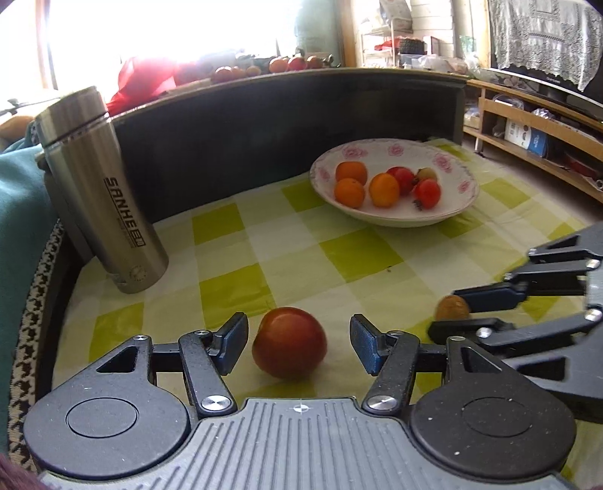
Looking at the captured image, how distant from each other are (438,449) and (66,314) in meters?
0.33

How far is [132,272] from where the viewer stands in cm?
22.4

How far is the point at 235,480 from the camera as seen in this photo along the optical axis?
0.124 ft

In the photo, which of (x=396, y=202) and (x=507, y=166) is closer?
(x=396, y=202)

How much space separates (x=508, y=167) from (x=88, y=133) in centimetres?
148.3

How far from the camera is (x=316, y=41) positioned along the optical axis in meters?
2.24

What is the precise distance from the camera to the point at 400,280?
0.21 metres

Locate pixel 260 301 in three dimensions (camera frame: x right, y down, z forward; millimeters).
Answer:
(-31, 36, 214)

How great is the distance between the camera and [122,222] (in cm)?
19.8

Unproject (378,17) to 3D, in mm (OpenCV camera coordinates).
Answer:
(579, -1750, 1471)

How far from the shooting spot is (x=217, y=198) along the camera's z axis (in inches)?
13.34

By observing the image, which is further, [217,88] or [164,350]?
[217,88]

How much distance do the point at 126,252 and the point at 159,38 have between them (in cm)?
278.3

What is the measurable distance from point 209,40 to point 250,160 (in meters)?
2.62

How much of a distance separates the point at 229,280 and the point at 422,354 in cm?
17.8

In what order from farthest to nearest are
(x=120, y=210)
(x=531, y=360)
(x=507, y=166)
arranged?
(x=507, y=166) > (x=120, y=210) > (x=531, y=360)

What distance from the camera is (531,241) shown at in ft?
0.71

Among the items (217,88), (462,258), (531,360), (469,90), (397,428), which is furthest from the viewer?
(469,90)

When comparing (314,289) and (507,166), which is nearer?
(314,289)

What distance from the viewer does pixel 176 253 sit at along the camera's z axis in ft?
0.89

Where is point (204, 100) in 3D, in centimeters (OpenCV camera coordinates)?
(-10.2, -16.3, 25.5)

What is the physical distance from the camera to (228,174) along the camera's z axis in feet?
1.07

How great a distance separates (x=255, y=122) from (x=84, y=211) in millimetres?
208
